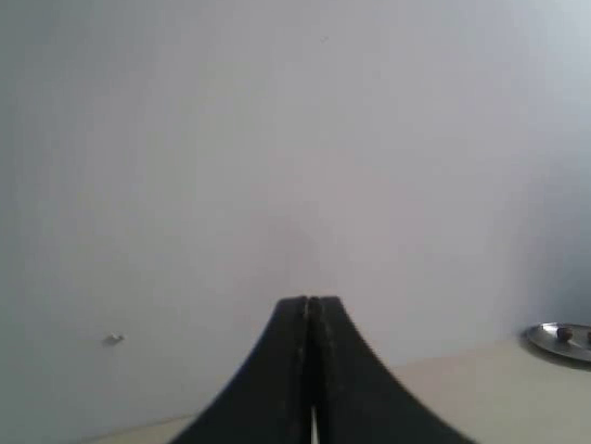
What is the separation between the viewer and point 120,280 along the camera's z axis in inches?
25.64

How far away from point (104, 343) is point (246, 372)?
24.69 inches

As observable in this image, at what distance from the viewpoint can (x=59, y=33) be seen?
568 millimetres

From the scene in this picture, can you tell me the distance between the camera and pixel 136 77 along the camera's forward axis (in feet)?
2.000

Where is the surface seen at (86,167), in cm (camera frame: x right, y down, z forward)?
(-23.7, -6.2, 60.7)

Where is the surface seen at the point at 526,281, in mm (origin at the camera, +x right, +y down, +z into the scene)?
(405, 104, 945)

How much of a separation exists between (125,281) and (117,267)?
0.020 metres

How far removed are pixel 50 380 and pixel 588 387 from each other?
762mm

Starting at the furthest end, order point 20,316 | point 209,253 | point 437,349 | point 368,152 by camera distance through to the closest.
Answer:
point 437,349 → point 368,152 → point 209,253 → point 20,316

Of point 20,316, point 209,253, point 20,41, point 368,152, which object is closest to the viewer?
point 20,41

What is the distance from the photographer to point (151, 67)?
2.014ft

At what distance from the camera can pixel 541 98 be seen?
868 mm

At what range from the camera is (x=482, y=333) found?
0.926 metres

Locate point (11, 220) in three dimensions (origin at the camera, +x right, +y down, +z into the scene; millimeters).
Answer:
(-308, -2, 587)

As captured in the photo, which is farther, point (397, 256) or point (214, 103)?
point (397, 256)

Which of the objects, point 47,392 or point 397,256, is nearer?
point 47,392

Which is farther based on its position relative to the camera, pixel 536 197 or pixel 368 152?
pixel 536 197

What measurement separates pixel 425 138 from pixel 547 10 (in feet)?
0.971

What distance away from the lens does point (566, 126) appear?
90.4 cm

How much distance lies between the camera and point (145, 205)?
2.115 feet

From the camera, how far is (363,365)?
0.088 meters

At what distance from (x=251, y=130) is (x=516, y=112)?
1.486 ft

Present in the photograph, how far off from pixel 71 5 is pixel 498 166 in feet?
2.151
